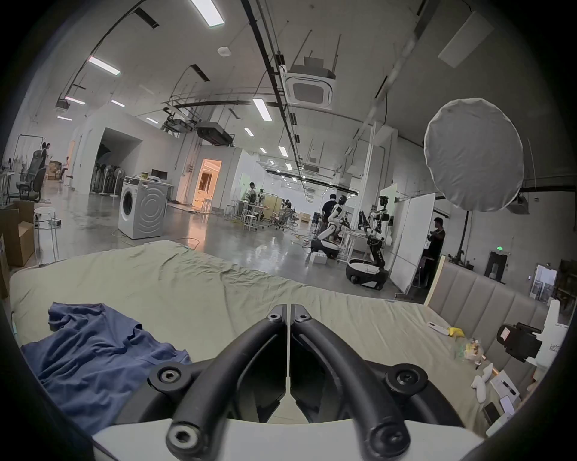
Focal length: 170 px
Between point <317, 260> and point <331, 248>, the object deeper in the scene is point <331, 248>.
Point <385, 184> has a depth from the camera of five hundred forty-two centimetres.
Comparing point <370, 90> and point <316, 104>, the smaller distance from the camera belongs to point <316, 104>.
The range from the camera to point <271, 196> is six hundred ninety-seven centimetres.
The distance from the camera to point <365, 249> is four hundred ninety-two centimetres.
